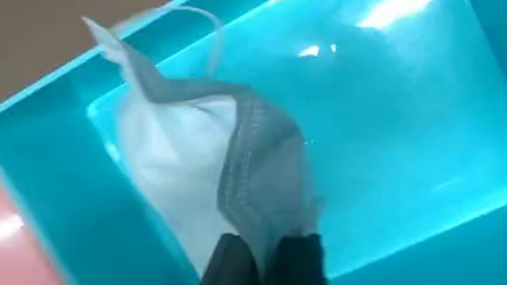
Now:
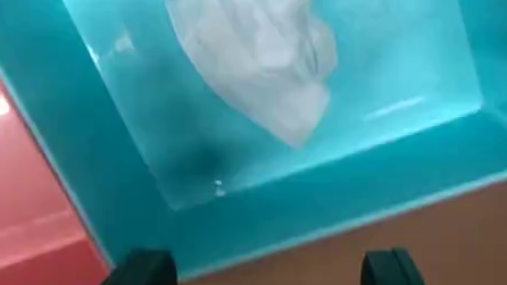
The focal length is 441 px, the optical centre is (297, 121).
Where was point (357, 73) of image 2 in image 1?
[401, 155]
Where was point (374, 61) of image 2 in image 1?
[418, 141]
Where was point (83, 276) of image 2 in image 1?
out of view
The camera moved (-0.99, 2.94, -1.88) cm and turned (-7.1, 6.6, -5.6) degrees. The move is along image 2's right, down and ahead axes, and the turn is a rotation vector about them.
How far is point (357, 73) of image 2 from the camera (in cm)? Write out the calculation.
Match in image 1: (401, 155)
Lens distortion: small
Corrected for the turn = (401, 155) rotated by (7.1, -6.6, 5.6) degrees = (347, 107)
Shift in y = 107 − 73 = 34 px
Pixels from centre = 107 − 121 = -14 px
Depth = (focal length × move down − pixels from centre × move ahead) ÷ shift = (441 × 2.94 − (-14) × (-1.88)) ÷ 34 = (1296.54 − 26.32) ÷ 34 = 1270.22 ÷ 34 = 37.4 cm
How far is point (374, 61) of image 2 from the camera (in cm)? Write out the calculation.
Match in image 1: (418, 141)
Lens distortion: small
Corrected for the turn = (418, 141) rotated by (7.1, -6.6, 5.6) degrees = (365, 95)
Shift in y = 95 − 61 = 34 px
Pixels from centre = 95 − 121 = -26 px
Depth = (focal length × move down − pixels from centre × move ahead) ÷ shift = (441 × 2.94 − (-26) × (-1.88)) ÷ 34 = (1296.54 − 48.88) ÷ 34 = 1247.66 ÷ 34 = 36.7 cm
